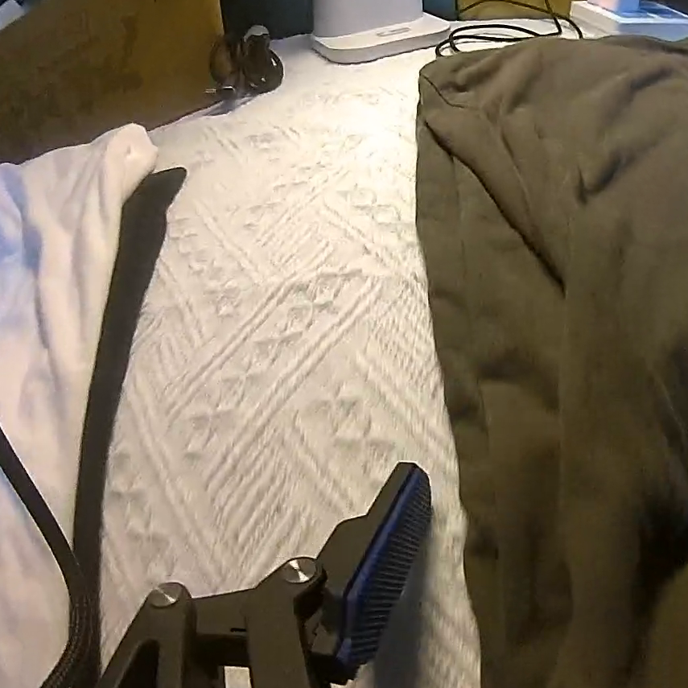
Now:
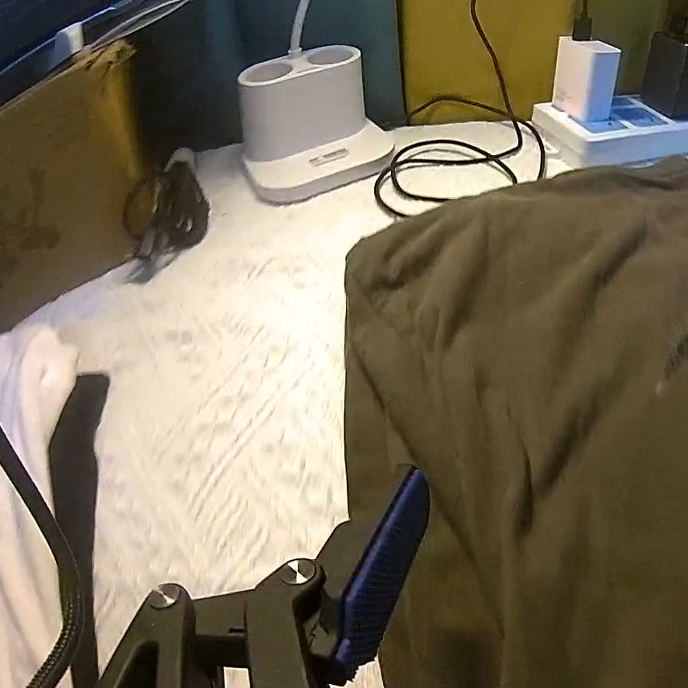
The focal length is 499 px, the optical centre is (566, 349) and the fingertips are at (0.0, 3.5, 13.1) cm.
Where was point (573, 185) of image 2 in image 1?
[610, 42]
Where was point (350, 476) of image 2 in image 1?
[419, 200]
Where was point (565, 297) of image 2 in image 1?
[607, 92]
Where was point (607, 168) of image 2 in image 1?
[638, 36]
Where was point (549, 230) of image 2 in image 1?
[591, 58]
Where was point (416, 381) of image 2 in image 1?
[482, 136]
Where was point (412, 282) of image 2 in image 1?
[476, 86]
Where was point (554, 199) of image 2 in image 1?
[594, 44]
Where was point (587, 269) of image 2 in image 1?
[624, 80]
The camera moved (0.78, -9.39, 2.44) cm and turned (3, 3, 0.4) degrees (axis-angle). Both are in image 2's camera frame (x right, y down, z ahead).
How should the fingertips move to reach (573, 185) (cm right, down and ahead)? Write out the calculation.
Same point in image 1: (610, 42)
Lens distortion: too large to triangulate
Estimated depth ≈ 26.3 cm
Right of the camera ≈ 0.4 cm
Down from the camera ≈ -9.0 cm
From the fingertips = (right, down, depth) - fingertips = (0.4, -9.0, 26.3) - (0.0, 3.5, 13.1) = (0.4, -12.5, 13.2) cm
Would closing now pinch that exact spot? no
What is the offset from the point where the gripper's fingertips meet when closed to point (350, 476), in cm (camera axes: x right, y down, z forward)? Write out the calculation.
Same point in image 1: (419, 200)
Lens distortion: too large to triangulate
Estimated depth ≈ 15.8 cm
Right of the camera ≈ -7.5 cm
Down from the camera ≈ 4.4 cm
From the fingertips = (right, down, depth) - fingertips = (-7.5, 4.4, 15.8) - (0.0, 3.5, 13.1) = (-7.5, 0.9, 2.7) cm
Would closing now pinch that exact spot? no
